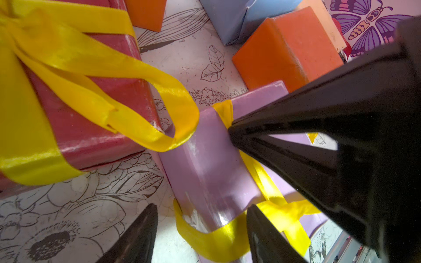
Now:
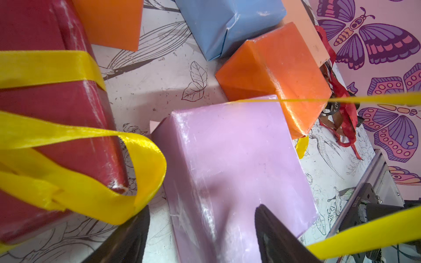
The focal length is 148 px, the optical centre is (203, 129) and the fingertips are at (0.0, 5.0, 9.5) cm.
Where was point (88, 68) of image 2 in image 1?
[128, 25]
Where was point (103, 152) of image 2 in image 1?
[143, 96]
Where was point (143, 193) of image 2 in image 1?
[181, 132]
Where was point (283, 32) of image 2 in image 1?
[302, 15]
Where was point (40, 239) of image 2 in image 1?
[75, 192]
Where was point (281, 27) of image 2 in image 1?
[299, 10]
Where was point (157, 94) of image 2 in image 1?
[178, 72]
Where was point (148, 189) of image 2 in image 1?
[185, 130]
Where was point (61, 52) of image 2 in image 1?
[107, 9]
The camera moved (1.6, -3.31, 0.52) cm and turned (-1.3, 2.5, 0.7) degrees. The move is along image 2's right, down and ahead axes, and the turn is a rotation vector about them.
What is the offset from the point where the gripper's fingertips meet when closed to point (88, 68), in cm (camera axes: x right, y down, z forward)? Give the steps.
Match in image 1: (128, 25)
Lens distortion: small, but non-square pixels can throw off triangulation
Estimated depth: about 9.4 cm
Right of the camera: about -7.3 cm
Down from the camera: about -3.7 cm
From the fingertips = (right, down, depth) - fingertips = (-7.3, -3.7, 9.4) - (0.0, 5.0, 9.5) = (-7.3, -8.7, -0.1) cm
Would the fingertips close on that exact spot? no
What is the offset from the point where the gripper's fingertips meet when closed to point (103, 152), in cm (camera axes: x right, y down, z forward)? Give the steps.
Match in image 1: (143, 96)
Lens distortion: small
Corrected for the turn = (143, 96) rotated by (1.3, -2.5, -0.7) degrees = (135, 93)
Shift in y = 93 - 152 = -59 px
Pixels from centre = 93 - 129 = -36 px
Depth = (focal length * move down - pixels from centre * move ahead) / shift = (148 * (-3.31) - (-36) * 0.52) / (-59) = (-489.88 - (-18.72)) / (-59) = -471.16 / (-59) = 8.0 cm
Right of the camera = (x - centre x) * depth / focal length = (103 - 203) * 8.0 / 148 = -5.4 cm
Down from the camera = (y - centre y) * depth / focal length = (152 - 129) * 8.0 / 148 = 1.2 cm
From the fingertips = (right, down, depth) - fingertips = (-5.4, 1.2, 8.0) - (0.0, 5.0, 9.5) = (-5.4, -3.8, -1.5) cm
Would the fingertips close on that exact spot? no
